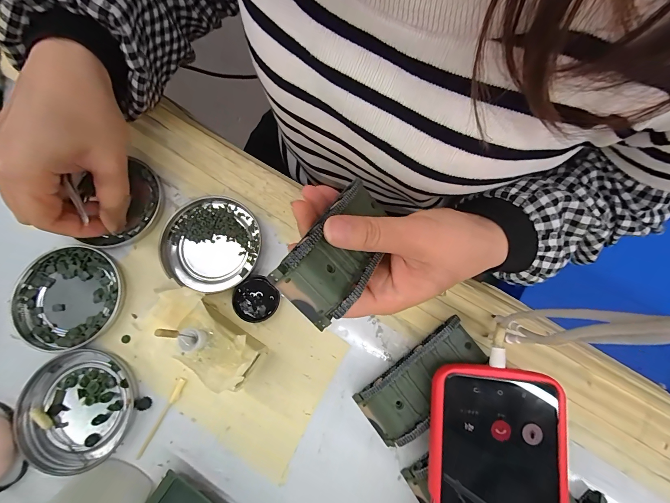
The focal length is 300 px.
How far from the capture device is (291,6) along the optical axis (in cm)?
16.9

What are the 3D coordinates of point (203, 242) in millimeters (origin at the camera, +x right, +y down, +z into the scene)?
(-110, -7, 251)

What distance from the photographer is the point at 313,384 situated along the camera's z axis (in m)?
0.228

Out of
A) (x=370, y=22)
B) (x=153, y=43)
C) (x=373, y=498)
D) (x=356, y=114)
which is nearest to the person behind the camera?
(x=370, y=22)

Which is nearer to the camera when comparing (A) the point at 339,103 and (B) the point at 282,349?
(A) the point at 339,103

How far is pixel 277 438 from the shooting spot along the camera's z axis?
220 mm

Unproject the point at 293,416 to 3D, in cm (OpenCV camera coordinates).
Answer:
(-3.1, 12.2, 22.3)

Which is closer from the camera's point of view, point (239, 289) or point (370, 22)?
point (370, 22)

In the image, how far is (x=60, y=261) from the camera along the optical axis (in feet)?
0.782

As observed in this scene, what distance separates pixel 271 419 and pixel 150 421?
3.44 inches

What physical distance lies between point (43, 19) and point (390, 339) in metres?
0.322

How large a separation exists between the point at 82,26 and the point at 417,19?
21.8 cm

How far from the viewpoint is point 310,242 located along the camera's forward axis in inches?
6.17

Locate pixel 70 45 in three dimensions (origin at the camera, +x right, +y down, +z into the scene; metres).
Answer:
(-0.167, -0.130, 0.191)

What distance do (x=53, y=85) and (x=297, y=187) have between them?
0.168 metres

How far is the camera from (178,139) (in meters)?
0.270

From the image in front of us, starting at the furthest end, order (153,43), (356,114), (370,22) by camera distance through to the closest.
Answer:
(153,43)
(356,114)
(370,22)

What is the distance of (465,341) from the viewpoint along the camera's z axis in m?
0.222

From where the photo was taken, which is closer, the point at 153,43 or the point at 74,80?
the point at 74,80

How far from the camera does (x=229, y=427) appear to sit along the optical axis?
219 millimetres

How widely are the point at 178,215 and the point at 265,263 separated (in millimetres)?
81

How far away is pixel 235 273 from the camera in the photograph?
24.4 centimetres

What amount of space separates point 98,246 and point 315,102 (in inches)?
8.03
